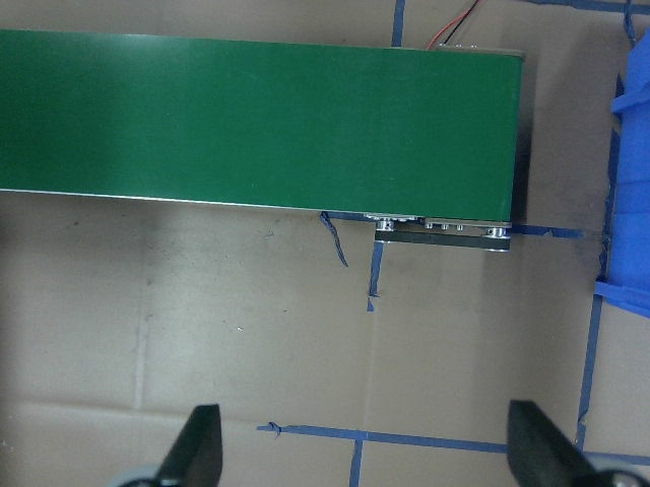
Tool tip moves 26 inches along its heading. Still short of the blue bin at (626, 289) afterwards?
no
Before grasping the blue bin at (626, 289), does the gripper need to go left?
no
